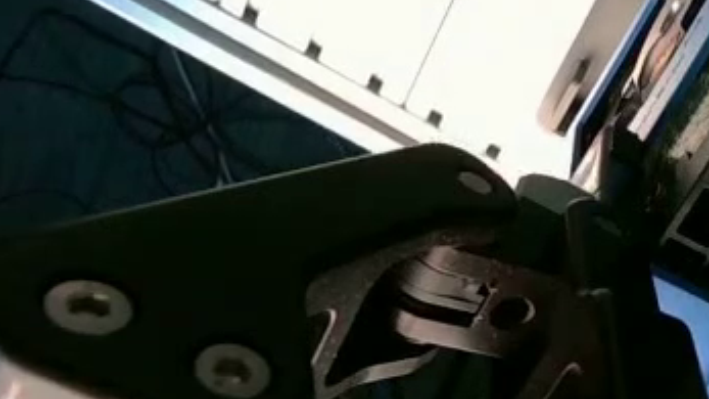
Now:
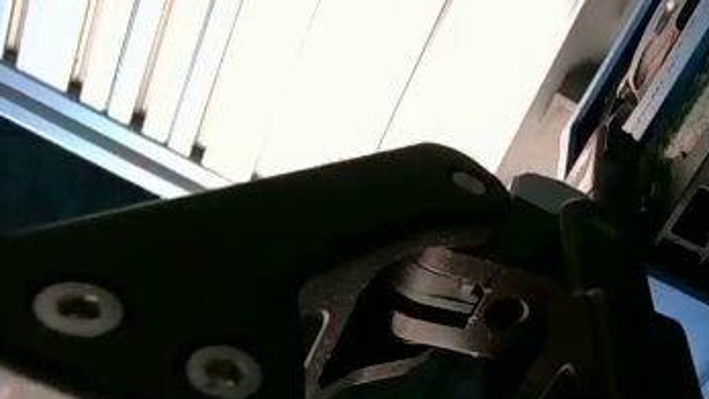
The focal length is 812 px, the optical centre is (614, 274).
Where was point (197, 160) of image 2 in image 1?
[250, 22]
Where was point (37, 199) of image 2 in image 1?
[51, 158]
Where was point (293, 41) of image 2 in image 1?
out of view
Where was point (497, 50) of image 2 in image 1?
out of view
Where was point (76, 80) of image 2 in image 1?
out of view
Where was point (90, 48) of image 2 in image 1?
out of view
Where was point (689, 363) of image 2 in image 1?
on the gripper
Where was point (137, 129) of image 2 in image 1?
out of view
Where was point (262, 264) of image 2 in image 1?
on the gripper
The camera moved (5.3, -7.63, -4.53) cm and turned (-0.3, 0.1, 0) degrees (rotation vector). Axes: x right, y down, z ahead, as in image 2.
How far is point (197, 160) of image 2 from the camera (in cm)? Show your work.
Same point in image 1: (250, 22)
Lens distortion: small
With the camera's turn undone = (250, 22) rotated by (0.3, -0.1, 0) degrees = (248, 17)
Disparity in y = 17 - 160 = -143 px
Pixels from centre = 17 - 274 = -257 px
Depth = (focal length * move down - pixels from centre * move ahead) / disparity = (812 * (-7.63) - (-257) * (-4.53)) / (-143) = (-6195.56 - 1164.21) / (-143) = -7359.77 / (-143) = 51.5 cm
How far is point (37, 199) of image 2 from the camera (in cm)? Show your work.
Same point in image 1: (51, 158)
Lens distortion: too large to triangulate
Estimated depth ≈ 145.7 cm
